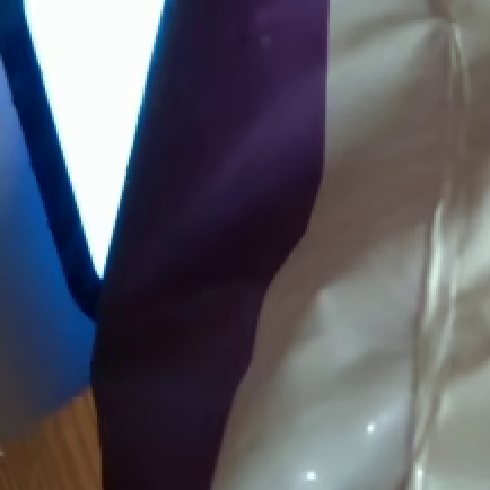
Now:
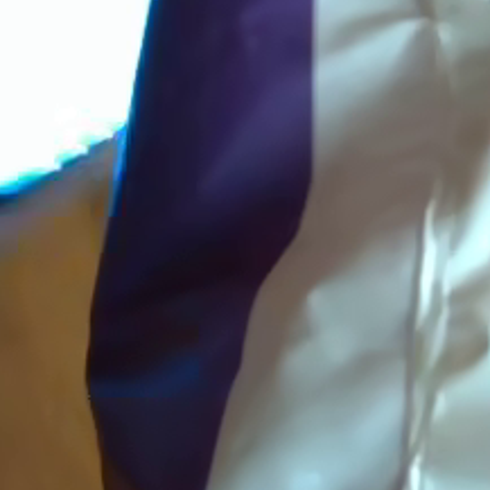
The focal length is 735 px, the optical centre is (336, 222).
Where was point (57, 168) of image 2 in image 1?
hidden
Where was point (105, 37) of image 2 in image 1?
hidden
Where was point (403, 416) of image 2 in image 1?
moved
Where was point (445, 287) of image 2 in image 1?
moved
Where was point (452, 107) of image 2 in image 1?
moved
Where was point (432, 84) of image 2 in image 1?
moved
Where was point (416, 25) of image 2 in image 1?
moved
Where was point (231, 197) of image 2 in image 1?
moved
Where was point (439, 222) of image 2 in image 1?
moved
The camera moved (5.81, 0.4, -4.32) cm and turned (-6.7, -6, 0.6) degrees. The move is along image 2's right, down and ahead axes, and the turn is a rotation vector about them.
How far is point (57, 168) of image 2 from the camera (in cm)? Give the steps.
Match in image 1: hidden, so can't triangulate
Estimated depth ≈ 19.3 cm
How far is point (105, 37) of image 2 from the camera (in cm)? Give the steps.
Match in image 1: hidden, so can't triangulate
Estimated depth ≈ 20.0 cm
